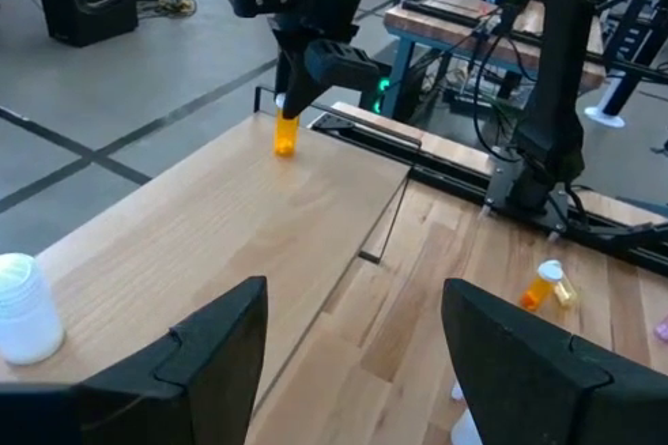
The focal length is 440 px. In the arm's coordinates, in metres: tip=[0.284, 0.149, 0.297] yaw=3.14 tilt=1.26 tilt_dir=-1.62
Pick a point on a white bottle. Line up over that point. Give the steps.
White bottle: pixel (8, 285)
Going straight down, the gripper lands: below the picture
Gap right in the picture ≈ -0.157 m
Gap up in the picture ≈ 0.080 m
Picture right, in the arm's axes = (cos(yaw), sin(yaw)) = (cos(3.14), sin(3.14)) = (-1.000, 0.002)
Picture up, in the arm's axes = (-sin(yaw), cos(yaw)) = (-0.002, -1.000)
Move = gap right · picture right + gap up · picture up = -0.157 · (-1.000, 0.002) + 0.080 · (-0.002, -1.000) = (0.157, -0.080) m
Target = tip + move = (0.284, 0.149) + (0.157, -0.080) = (0.441, 0.069) m
Length of the move = √(0.157² + (-0.080)²) = 0.176 m
Lined up to begin with (within 0.02 m)? 0.176 ≥ 0.02, so no
